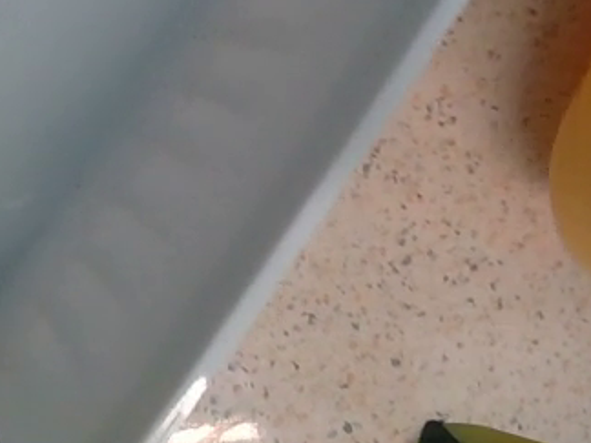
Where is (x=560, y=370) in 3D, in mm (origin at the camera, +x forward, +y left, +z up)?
(286, -99, -56)

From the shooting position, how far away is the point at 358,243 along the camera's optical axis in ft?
0.71

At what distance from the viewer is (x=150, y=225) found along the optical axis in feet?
0.51

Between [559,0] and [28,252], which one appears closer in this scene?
[28,252]

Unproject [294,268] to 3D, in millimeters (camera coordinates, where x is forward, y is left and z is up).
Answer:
(208, 1, -14)

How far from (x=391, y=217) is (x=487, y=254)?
0.04 m

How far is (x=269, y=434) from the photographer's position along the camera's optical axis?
0.22 metres

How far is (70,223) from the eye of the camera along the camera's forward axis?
16.5cm

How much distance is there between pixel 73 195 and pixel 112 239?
0.046 ft

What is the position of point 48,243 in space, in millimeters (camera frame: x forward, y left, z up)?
(164, 59, -5)

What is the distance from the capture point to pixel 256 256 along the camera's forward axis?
0.12 meters

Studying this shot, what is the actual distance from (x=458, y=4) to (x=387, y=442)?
0.17 meters

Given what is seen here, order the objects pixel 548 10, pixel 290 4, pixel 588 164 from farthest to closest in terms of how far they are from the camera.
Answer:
pixel 548 10
pixel 588 164
pixel 290 4

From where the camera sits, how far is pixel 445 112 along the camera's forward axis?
219 mm

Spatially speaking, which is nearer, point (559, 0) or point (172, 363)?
point (172, 363)

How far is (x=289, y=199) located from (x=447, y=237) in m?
0.12

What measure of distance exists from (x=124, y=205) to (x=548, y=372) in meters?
0.19

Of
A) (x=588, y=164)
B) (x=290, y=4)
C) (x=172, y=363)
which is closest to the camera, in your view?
(x=172, y=363)

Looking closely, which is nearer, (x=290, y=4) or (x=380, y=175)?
(x=290, y=4)

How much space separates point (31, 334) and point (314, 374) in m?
0.09

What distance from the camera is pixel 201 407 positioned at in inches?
8.07

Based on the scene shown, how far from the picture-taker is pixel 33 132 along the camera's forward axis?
0.15 meters

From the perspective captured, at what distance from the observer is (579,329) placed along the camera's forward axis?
0.931 ft
